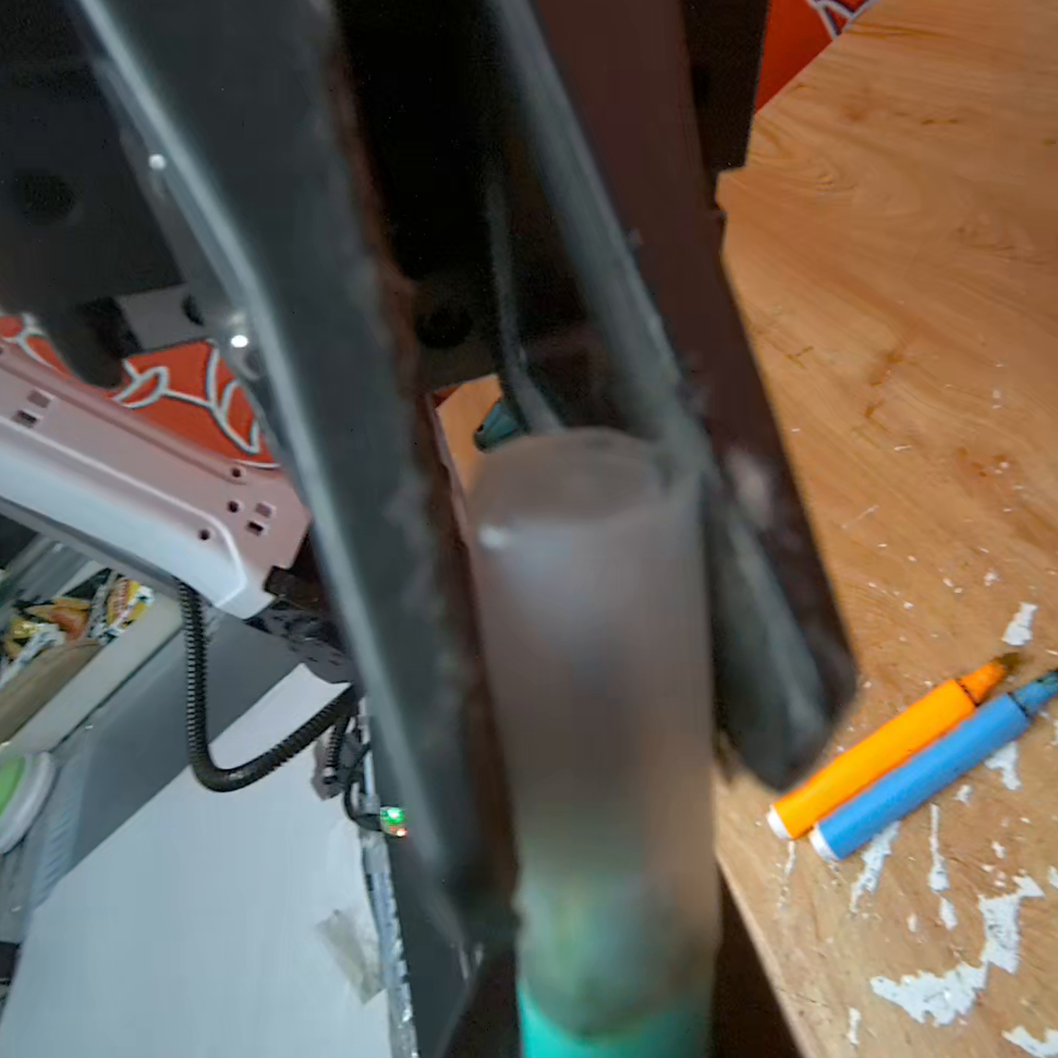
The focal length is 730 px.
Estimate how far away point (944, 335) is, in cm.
42.3
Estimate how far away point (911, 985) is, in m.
0.273
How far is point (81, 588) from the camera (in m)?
0.884
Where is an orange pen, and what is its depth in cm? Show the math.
Location: (943, 708)
Endpoints: (772, 829), (1005, 663)
Span in pixels = sqrt((1005 - 772)^2 + (829 - 663)^2) = 286 px
Actual span ≈ 11.8 cm
Depth = focal length * actual span / span in pixels = 730 * 11.8 / 286 = 30.1 cm
